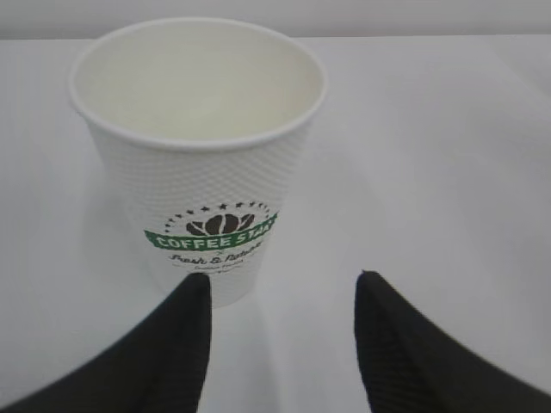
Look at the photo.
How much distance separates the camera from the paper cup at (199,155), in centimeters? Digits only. 13.4
